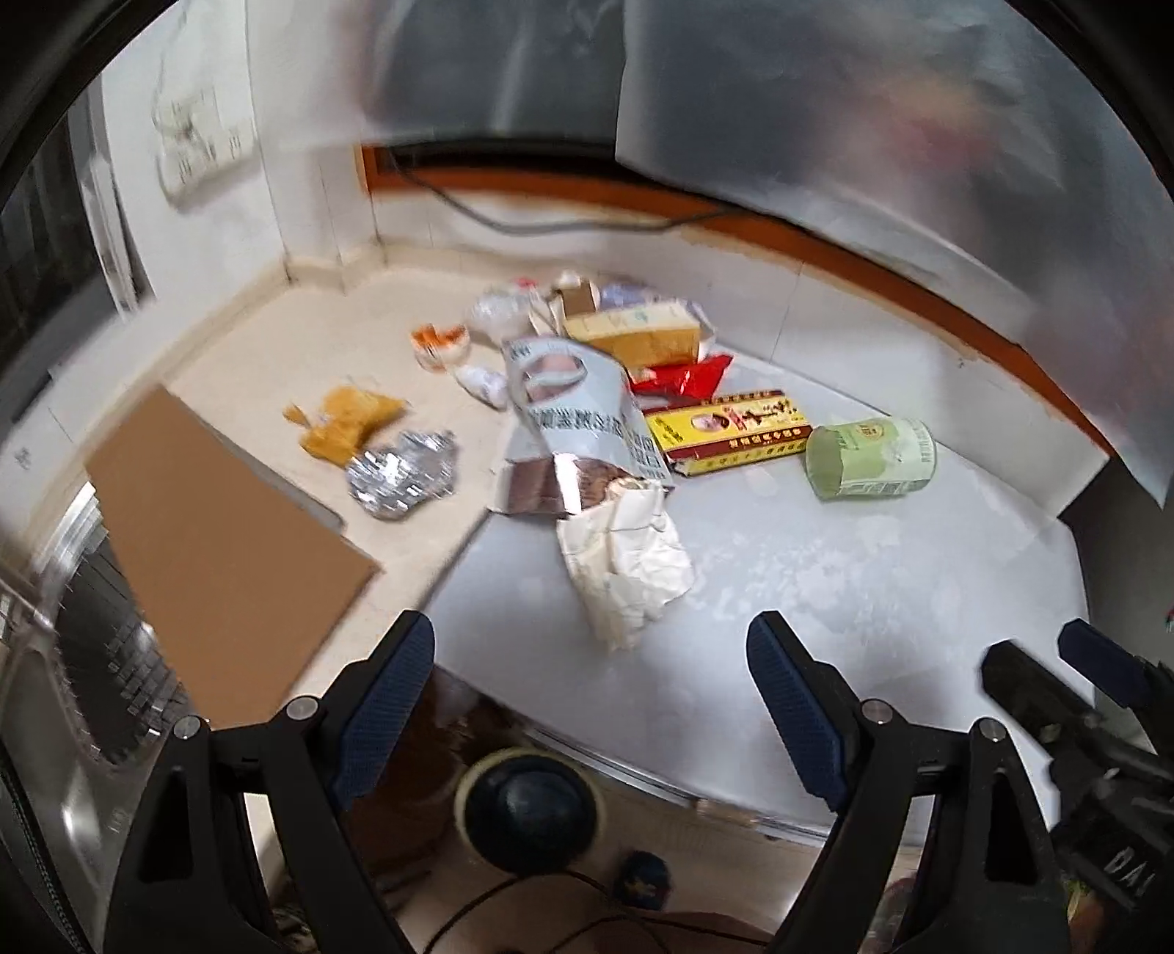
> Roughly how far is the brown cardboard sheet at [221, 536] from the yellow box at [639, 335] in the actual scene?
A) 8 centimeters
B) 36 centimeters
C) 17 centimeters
B
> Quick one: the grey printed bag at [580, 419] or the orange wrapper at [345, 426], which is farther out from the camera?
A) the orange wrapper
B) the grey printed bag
A
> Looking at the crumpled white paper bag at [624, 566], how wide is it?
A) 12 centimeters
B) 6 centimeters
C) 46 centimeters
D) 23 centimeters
B
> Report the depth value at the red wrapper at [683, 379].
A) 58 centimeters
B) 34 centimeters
B
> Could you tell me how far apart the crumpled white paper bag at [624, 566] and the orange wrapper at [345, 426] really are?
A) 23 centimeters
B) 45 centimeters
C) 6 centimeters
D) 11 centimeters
A
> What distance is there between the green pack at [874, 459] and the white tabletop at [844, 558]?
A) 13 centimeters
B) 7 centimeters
B
